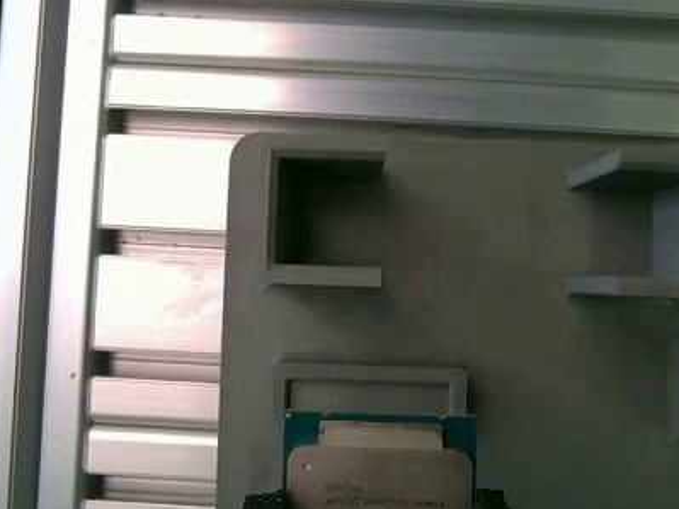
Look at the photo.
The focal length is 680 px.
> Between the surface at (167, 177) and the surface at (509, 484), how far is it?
147 millimetres
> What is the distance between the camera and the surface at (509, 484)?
212 millimetres
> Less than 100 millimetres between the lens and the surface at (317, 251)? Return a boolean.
False
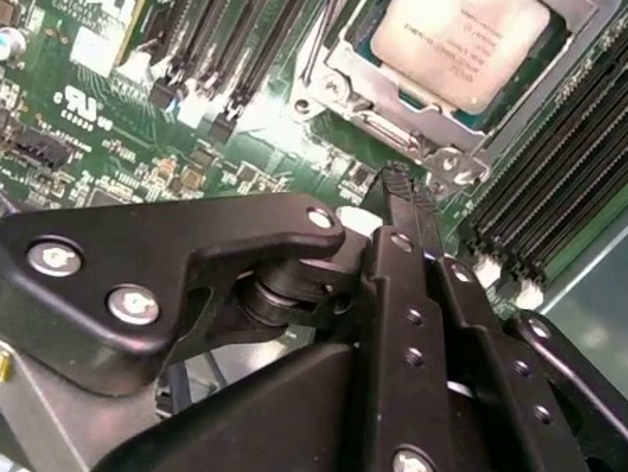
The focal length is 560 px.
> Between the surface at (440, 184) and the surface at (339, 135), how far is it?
40 millimetres
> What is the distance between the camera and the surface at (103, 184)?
209 millimetres
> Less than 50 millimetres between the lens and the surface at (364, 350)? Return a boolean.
False
